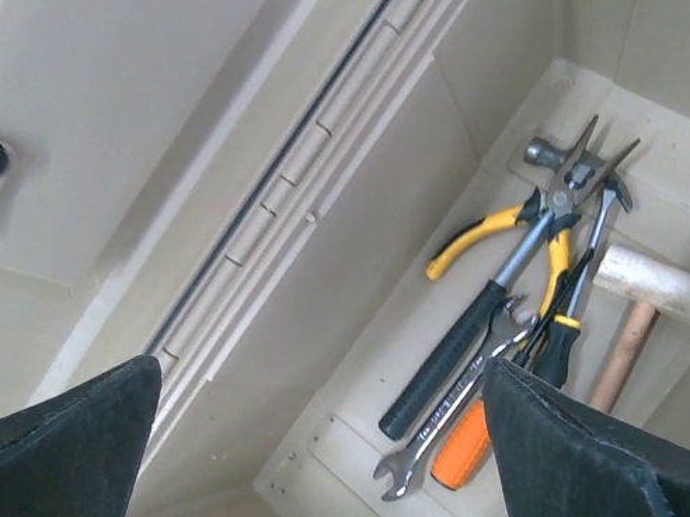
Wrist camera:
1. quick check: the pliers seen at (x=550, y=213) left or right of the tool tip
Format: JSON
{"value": "right"}
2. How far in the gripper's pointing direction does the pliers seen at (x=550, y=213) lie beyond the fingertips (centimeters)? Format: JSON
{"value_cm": 20.5}
